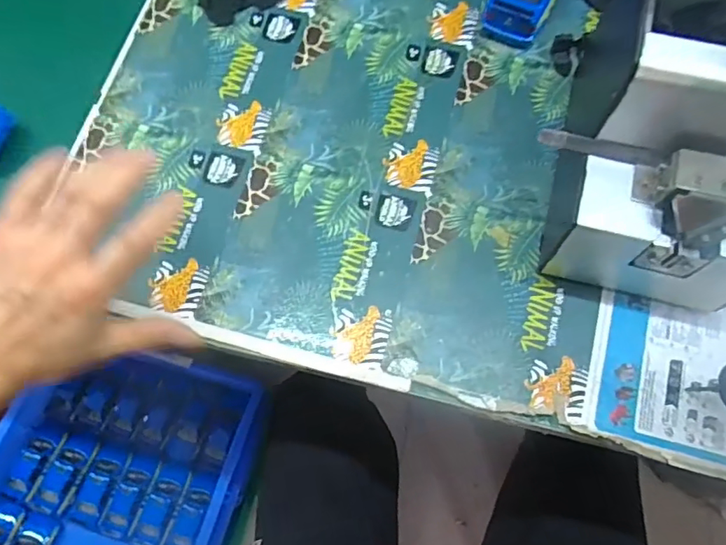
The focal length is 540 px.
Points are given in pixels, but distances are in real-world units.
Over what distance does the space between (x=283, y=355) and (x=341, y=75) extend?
246mm

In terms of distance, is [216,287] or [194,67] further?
[194,67]

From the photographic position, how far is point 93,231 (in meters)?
0.325

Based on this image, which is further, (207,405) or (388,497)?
(207,405)

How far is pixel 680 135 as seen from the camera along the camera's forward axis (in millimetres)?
332

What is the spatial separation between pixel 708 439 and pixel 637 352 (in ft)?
0.232

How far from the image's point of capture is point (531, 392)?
361 millimetres

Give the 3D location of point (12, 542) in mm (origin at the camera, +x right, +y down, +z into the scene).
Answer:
(-531, 411, 777)

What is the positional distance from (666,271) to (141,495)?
31.08 inches

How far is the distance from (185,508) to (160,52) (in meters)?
0.634

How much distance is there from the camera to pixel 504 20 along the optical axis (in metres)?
0.461

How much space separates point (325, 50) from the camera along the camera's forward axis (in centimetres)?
48.0

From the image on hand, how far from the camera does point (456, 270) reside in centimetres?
39.6

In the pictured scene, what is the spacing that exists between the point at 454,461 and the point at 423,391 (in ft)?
2.385

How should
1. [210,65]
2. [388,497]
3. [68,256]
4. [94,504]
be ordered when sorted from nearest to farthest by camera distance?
[68,256]
[210,65]
[388,497]
[94,504]

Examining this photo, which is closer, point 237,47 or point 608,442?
point 608,442

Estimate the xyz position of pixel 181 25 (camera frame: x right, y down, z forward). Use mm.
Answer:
(-158, -213, 491)

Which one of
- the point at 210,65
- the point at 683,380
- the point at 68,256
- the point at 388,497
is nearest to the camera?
the point at 68,256

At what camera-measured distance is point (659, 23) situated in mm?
373

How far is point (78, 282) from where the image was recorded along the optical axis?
321 millimetres

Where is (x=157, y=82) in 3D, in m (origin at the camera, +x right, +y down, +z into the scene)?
(-0.174, -0.157, 0.469)

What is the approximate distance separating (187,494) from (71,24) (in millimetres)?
633

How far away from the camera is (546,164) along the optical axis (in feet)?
1.421
